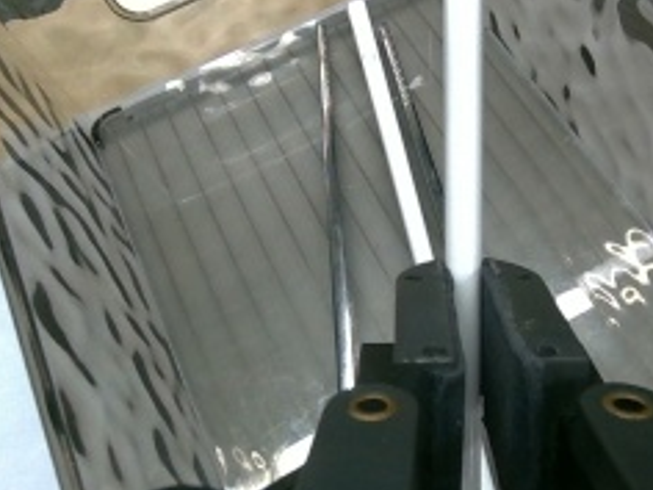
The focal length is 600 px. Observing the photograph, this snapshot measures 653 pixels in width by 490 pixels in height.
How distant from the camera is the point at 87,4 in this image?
20.6 centimetres

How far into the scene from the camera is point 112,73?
9.04 inches

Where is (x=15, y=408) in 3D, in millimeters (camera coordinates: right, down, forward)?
(-94, 50, 197)

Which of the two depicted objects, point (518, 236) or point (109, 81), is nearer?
point (518, 236)

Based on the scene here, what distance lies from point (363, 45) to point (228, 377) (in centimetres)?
12.8

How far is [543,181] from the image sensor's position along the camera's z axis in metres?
0.191

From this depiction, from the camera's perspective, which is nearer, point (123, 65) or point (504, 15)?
point (504, 15)

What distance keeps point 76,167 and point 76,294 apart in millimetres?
67

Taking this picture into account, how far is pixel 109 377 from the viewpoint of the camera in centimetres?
14.0

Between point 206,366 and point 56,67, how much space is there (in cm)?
11.3

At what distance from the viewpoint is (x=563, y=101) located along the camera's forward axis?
0.193m

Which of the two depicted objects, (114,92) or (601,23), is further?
(114,92)

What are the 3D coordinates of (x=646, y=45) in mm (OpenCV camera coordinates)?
(80, -50, 142)

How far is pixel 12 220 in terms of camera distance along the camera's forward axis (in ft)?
0.448

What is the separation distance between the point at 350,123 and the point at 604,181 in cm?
9.0

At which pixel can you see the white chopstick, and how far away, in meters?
(463, 103), 0.089 meters

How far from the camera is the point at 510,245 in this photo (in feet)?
0.605

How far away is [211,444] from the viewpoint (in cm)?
17.6
